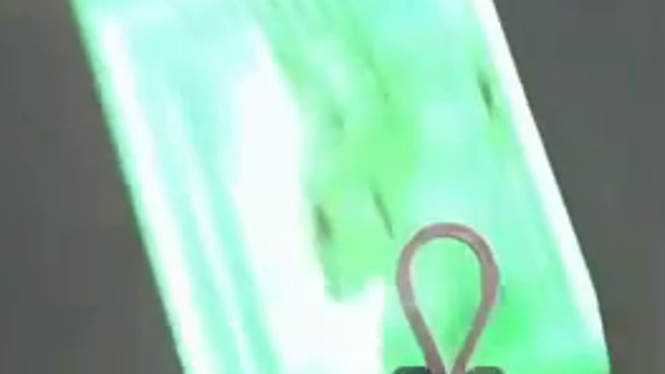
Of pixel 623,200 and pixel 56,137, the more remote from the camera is pixel 56,137.
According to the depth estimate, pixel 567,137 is 281 millimetres from the camera.
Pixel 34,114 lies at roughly 324 millimetres from the camera.
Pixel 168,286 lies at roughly 299 millimetres from the camera.
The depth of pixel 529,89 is 286 millimetres.
